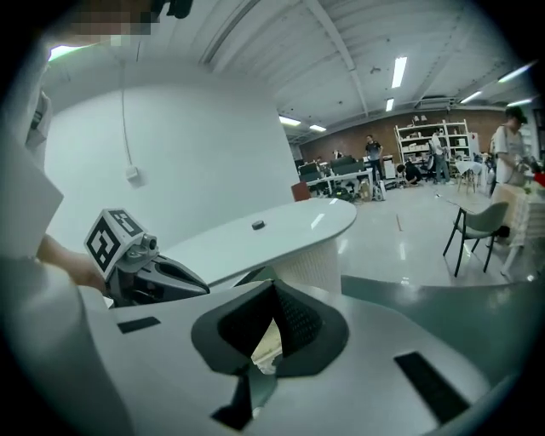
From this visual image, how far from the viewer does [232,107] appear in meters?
1.101

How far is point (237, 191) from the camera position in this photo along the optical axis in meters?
1.168

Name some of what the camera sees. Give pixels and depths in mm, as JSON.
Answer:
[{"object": "table", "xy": [256, 232], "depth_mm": 446}]

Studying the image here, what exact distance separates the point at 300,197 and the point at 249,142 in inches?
40.19

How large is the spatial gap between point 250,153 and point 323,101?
9.701 ft

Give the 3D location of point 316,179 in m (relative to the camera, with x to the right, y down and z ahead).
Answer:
(1.204, -1.070, 3.431)

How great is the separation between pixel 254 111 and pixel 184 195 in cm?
128.3

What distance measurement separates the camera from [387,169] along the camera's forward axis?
3.573 meters

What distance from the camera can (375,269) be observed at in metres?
0.883

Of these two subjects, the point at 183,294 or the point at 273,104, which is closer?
the point at 183,294

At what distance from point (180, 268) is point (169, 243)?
819 mm

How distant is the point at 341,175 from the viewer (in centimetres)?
290.9

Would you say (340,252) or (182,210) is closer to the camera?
(182,210)

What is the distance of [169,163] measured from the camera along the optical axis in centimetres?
75.4

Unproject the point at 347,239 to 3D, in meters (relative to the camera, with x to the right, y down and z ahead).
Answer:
(1.109, 0.337, 1.773)

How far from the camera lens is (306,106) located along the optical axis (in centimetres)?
265.9

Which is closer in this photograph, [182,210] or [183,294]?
[183,294]

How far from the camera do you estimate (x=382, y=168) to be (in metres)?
3.635
